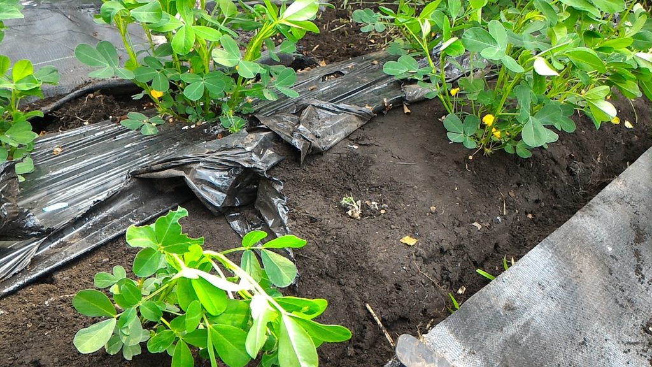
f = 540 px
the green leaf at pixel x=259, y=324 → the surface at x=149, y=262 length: 14.1 centimeters
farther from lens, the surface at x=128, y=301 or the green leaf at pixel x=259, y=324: the surface at x=128, y=301
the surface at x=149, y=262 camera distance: 51.1 centimeters
